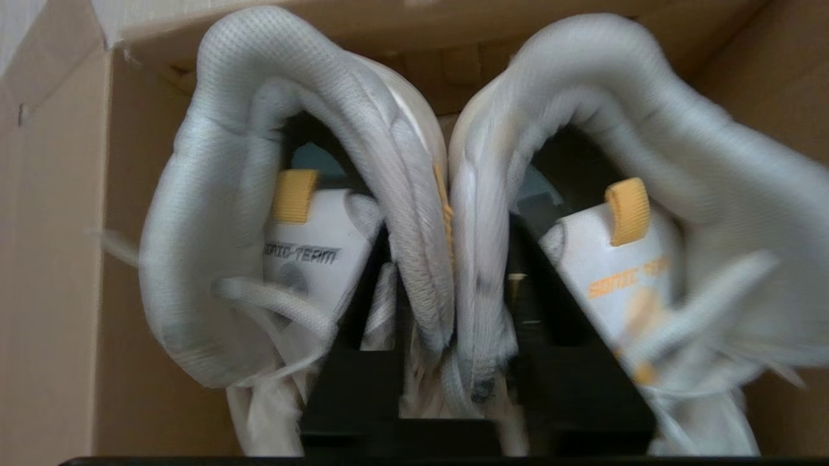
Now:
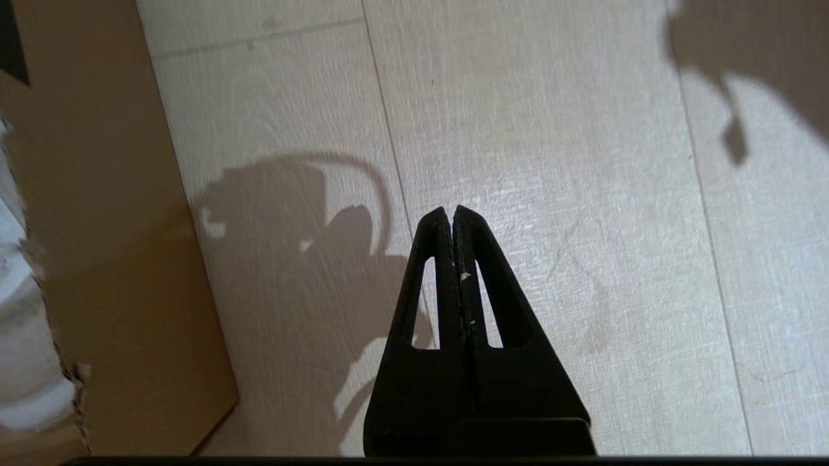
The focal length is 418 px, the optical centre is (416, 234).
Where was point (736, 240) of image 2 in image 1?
out of view
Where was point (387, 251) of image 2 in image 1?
out of view
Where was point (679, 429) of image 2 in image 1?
out of view
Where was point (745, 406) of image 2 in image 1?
out of view
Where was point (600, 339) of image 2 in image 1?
out of view
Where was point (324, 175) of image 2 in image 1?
out of view
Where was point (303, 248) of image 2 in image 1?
out of view
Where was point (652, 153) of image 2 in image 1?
out of view
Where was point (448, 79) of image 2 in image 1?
out of view
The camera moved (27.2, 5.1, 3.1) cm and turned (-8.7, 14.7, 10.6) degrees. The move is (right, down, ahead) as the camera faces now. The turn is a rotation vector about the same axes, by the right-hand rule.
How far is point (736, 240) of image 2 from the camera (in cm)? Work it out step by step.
Match in image 1: out of view, so can't triangulate
Depth ≈ 31.2 cm
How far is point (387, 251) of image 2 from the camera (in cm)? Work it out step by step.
Match in image 1: out of view, so can't triangulate
Depth ≈ 29.3 cm
